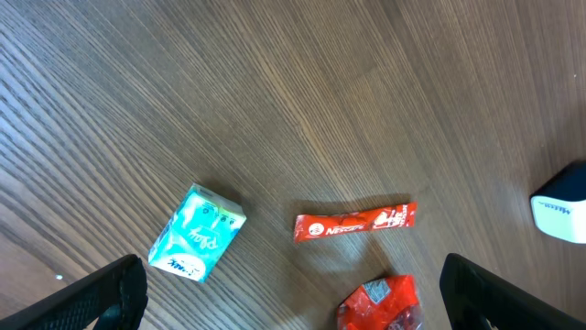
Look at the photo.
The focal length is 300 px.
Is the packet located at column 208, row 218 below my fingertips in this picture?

No.

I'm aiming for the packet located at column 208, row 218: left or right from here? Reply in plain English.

I'm going with left.

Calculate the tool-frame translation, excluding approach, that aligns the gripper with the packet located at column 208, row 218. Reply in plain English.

You'd move 0.070 m left and 0.074 m down.

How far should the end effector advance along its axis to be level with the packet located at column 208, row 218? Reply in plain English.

0.129 m or so.

